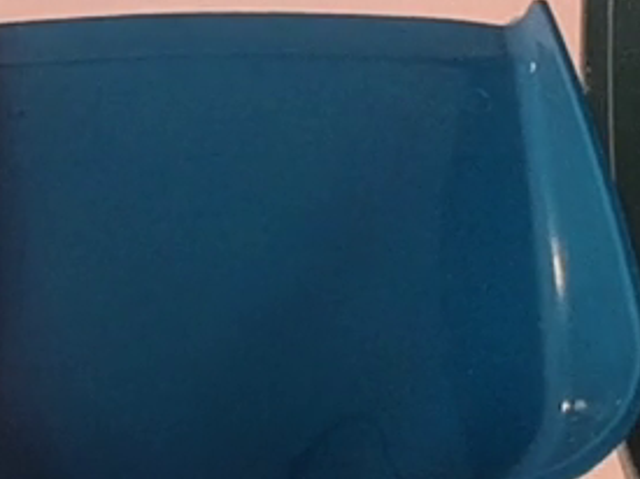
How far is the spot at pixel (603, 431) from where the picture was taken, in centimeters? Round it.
10 centimeters.
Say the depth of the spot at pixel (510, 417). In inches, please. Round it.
5 inches.
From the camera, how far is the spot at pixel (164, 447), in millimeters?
117 millimeters.
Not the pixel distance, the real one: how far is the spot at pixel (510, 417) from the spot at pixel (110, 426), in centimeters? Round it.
6 centimeters.
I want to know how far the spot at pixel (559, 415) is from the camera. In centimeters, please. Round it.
12 centimeters.
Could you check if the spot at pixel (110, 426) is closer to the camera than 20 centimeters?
Yes.
